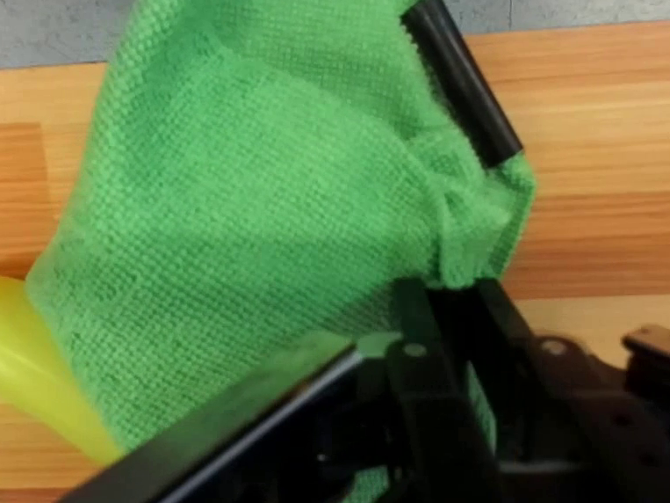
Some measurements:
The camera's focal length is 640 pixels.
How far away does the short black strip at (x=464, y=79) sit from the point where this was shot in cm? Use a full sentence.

The z-distance from the camera to the short black strip at (x=464, y=79) is 16.7 centimetres.

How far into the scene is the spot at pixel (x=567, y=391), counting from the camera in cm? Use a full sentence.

The camera is separated from the spot at pixel (x=567, y=391) by 10.5 centimetres.

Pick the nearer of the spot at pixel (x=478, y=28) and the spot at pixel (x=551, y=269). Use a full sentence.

The nearer to the camera, of the spot at pixel (x=478, y=28) and the spot at pixel (x=551, y=269), is the spot at pixel (x=551, y=269).

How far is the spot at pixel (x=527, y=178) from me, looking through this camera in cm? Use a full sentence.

In camera coordinates, the spot at pixel (x=527, y=178) has a depth of 16.9 centimetres.

